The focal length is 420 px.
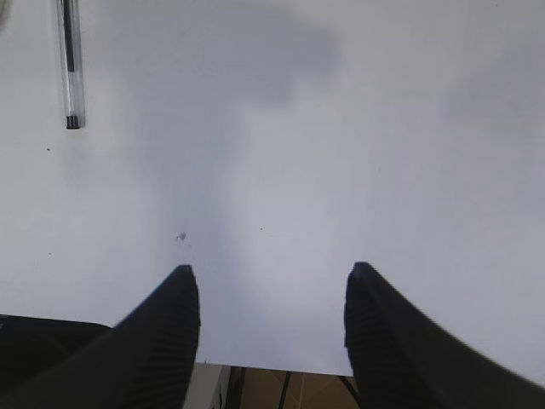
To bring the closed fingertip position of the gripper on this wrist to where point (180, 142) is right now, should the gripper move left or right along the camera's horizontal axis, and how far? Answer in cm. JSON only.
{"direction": "left", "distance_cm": 6.3}

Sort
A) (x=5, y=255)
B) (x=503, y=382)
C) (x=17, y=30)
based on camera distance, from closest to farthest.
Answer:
(x=503, y=382) < (x=17, y=30) < (x=5, y=255)

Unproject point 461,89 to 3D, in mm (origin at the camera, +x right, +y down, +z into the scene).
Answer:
(126, -66, 283)

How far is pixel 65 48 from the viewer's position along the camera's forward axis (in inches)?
10.76

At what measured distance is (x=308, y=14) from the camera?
0.896 ft

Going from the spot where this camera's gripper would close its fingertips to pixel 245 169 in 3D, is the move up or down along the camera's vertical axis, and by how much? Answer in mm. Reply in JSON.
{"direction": "up", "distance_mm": 38}

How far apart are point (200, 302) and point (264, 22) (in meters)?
0.202

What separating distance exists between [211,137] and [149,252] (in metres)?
0.095

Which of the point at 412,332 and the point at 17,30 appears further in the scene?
the point at 17,30

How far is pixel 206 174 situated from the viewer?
29.1 centimetres

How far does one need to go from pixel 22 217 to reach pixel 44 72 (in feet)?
0.333

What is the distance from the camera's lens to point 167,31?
27.4 cm

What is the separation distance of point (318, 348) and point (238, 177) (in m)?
0.144

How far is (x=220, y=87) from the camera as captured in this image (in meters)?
0.280

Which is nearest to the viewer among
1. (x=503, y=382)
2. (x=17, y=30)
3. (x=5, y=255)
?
(x=503, y=382)

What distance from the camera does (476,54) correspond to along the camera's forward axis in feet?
0.916

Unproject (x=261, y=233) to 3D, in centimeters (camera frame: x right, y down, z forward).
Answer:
(-0.9, 3.2, 30.0)

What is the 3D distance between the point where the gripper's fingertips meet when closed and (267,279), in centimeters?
19.1

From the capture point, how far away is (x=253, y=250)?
30.3cm

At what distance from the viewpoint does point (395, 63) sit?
11.00 inches

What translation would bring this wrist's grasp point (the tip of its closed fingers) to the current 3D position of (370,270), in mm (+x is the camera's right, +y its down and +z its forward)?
(27, -4, -10)

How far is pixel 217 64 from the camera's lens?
0.278m

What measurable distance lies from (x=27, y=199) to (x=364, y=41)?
0.253 metres

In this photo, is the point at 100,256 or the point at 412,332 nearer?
the point at 412,332

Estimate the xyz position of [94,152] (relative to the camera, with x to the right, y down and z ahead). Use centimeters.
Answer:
(-12.2, -2.5, 28.7)

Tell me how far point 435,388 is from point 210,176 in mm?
241
